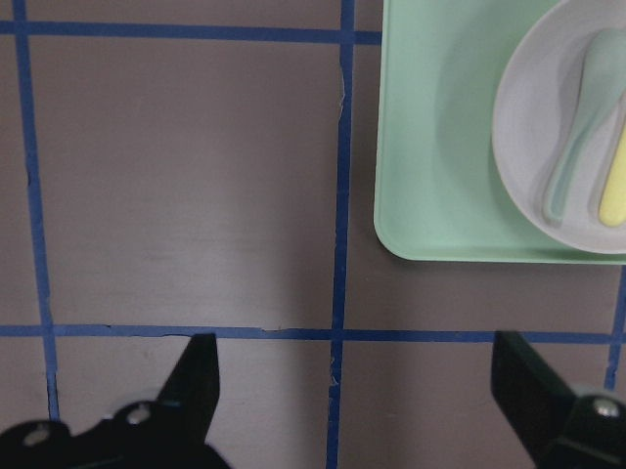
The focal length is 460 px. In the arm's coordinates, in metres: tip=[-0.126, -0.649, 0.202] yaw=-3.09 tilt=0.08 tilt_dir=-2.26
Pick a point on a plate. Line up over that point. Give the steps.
Plate: pixel (540, 85)
Where the gripper would land: (327, 243)
Offset right in the picture: about 0.157 m
Offset up in the picture: about 0.118 m
Picture right, in the arm's axes = (cos(yaw), sin(yaw)) = (cos(-3.09), sin(-3.09)) = (-0.999, -0.052)
Picture up, in the arm's axes = (-sin(yaw), cos(yaw)) = (0.052, -0.999)
Move = offset right * picture right + offset up * picture up = 0.157 * (-0.999, -0.052) + 0.118 * (0.052, -0.999) = (-0.151, -0.126) m
Target = tip + move = (-0.126, -0.649) + (-0.151, -0.126) = (-0.277, -0.775) m
Length of the move = sqrt((-0.151)^2 + (-0.126)^2) = 0.197 m
Lined up already (within 0.02 m)? 0.197 >= 0.02, so no
